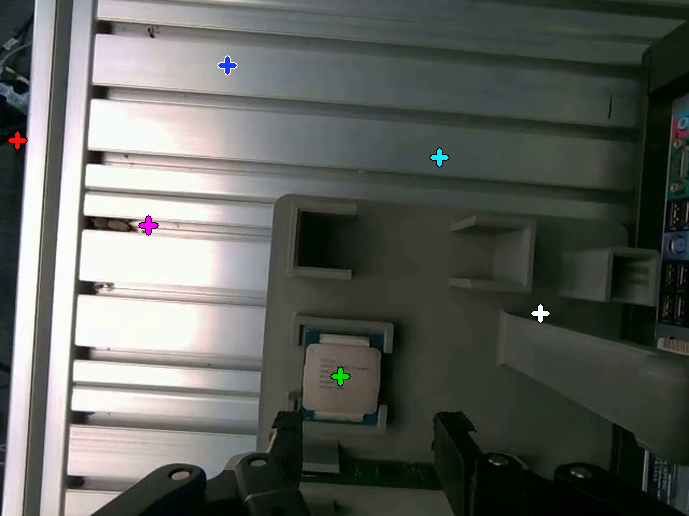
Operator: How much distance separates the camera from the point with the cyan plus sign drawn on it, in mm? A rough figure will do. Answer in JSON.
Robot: {"result_mm": 262}
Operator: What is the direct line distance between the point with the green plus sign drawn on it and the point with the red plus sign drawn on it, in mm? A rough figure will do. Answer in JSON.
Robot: {"result_mm": 1198}
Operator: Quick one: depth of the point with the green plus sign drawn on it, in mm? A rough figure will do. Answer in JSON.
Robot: {"result_mm": 240}
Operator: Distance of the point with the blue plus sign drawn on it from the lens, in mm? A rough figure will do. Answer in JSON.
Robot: {"result_mm": 257}
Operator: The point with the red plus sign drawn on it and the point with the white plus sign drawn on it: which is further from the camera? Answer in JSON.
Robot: {"result": "point with the red plus sign drawn on it"}
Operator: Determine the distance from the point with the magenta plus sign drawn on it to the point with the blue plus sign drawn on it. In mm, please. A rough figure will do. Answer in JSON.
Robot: {"result_mm": 109}
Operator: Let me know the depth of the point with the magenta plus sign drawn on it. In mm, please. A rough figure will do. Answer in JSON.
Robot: {"result_mm": 259}
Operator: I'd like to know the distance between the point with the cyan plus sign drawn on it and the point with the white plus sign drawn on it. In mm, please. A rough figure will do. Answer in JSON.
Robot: {"result_mm": 113}
